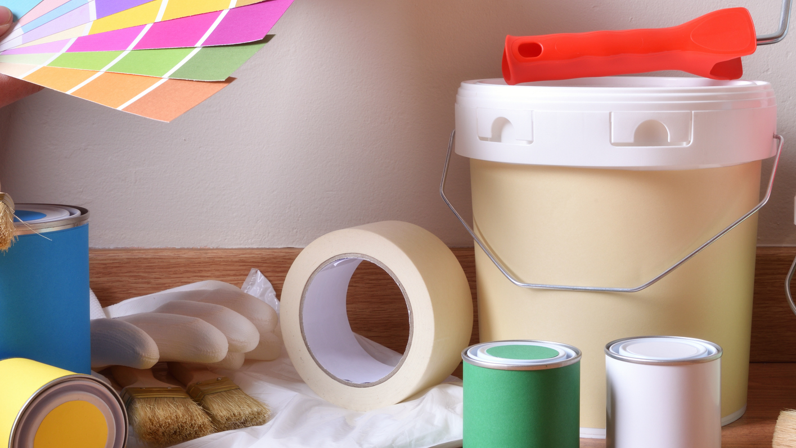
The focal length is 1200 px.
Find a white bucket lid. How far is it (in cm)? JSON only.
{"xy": [616, 122], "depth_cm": 76.3}
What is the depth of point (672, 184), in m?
0.781
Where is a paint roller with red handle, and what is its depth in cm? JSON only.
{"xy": [663, 44], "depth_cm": 83.3}
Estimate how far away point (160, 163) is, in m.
0.969
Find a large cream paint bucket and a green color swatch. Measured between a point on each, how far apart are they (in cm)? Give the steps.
Large cream paint bucket: pixel (619, 216), depth ≈ 77.9 cm
Green color swatch: pixel (152, 60), depth ≈ 72.4 cm
Difference in the image plane ≈ 30.2 cm
Depth difference = 77.9 − 72.4 = 5.5 cm
Straight-line distance = √(difference in the image plane² + depth difference²) = √(30.2² + 5.5²) = 30.7 cm
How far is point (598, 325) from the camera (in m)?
0.791
